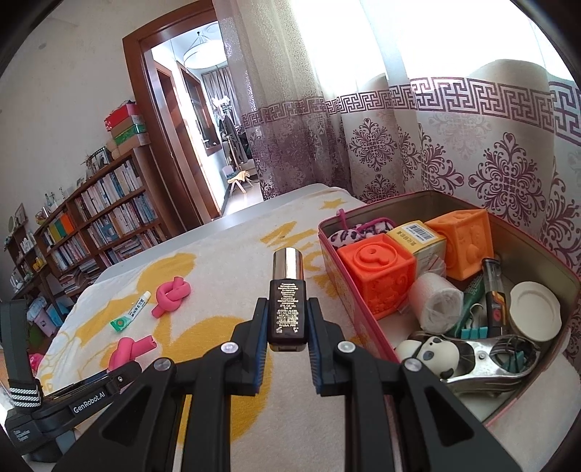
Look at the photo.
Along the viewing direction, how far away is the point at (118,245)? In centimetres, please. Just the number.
137.2

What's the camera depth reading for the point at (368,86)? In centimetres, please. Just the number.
40.3

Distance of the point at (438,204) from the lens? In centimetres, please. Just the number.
24.1

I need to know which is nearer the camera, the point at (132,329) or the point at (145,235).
point at (132,329)

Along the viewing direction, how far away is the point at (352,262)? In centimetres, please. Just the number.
17.9

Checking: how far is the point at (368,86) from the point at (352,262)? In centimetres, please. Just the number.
47.9

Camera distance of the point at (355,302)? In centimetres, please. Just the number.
15.1

